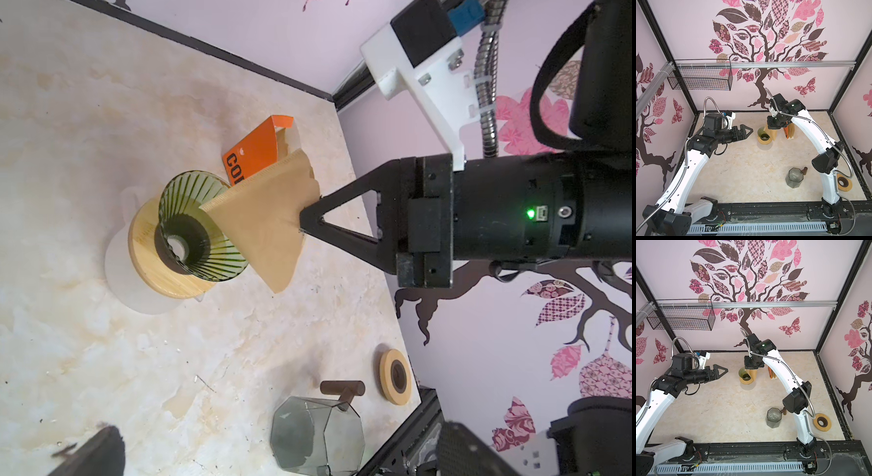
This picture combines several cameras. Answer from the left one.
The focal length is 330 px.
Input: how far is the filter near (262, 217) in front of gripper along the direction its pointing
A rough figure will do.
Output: 7 inches
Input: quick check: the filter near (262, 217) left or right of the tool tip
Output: left
